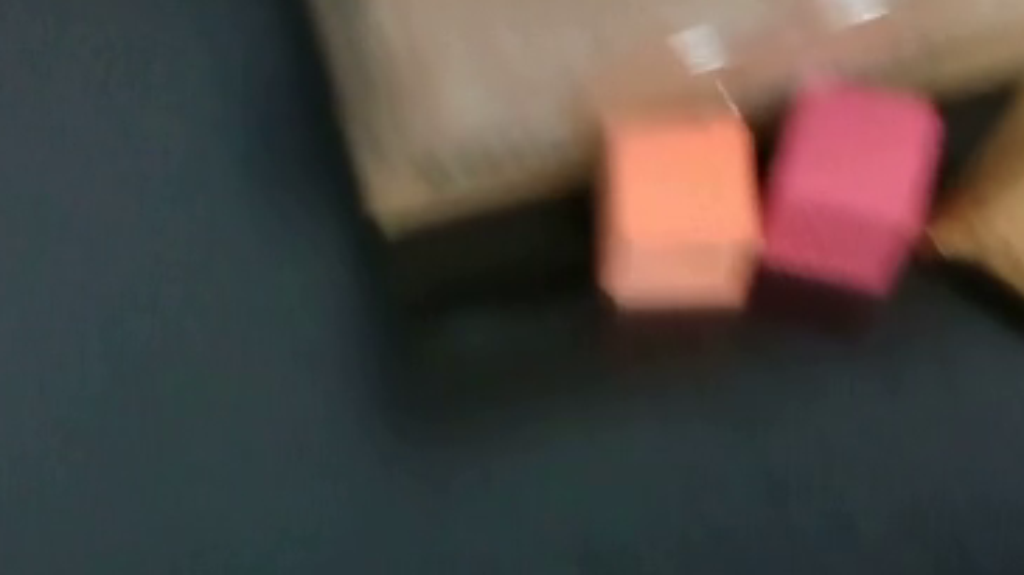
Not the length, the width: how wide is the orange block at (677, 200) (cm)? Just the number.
4.1
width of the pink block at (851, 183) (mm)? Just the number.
41
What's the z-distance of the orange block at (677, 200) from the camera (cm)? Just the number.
43.7
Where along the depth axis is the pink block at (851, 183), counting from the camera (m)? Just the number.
0.440
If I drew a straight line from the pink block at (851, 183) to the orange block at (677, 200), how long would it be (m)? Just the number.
0.046
